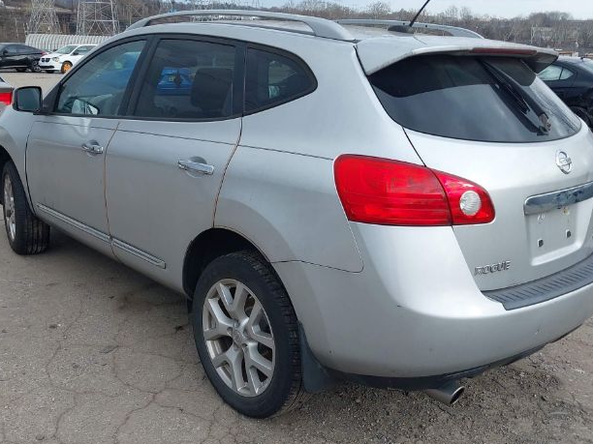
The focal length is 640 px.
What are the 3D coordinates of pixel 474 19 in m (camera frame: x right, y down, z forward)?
(3.29, -3.76, 11.87)

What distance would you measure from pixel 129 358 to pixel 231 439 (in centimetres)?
97

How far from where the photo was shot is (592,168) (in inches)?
116

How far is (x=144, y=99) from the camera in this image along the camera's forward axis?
3.55 metres

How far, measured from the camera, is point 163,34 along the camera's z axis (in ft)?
11.8

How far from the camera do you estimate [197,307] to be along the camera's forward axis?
10.4 ft

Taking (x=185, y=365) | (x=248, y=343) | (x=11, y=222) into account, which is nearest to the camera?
(x=248, y=343)

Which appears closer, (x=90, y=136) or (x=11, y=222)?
(x=90, y=136)

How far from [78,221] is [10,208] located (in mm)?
1446

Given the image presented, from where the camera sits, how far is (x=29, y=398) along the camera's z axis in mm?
3097

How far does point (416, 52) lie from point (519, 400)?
1.82m

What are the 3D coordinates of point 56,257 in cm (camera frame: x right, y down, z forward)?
(-195, 29, 508)

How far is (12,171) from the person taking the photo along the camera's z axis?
4.94 meters

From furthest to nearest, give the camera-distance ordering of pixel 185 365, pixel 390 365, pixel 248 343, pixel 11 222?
pixel 11 222
pixel 185 365
pixel 248 343
pixel 390 365

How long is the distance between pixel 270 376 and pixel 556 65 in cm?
1215

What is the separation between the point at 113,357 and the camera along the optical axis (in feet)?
11.6

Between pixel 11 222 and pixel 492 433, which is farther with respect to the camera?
pixel 11 222

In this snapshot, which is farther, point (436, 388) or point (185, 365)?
point (185, 365)

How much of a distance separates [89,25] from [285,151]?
252 feet

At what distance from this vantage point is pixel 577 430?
3.00 metres

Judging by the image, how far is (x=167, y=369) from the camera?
3.44 m

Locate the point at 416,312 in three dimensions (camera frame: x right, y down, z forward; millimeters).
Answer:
(425, 324, 2304)

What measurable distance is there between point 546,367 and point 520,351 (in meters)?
1.15
